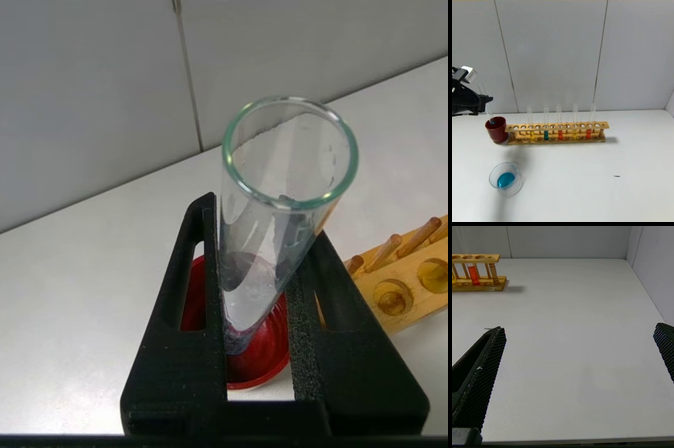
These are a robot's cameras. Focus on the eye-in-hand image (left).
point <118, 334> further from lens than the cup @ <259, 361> yep
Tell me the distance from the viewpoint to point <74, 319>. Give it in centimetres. 33.4
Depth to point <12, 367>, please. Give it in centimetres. 32.1
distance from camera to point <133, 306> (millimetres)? 336
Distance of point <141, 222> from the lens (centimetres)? 36.8
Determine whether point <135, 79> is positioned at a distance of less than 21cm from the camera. nope
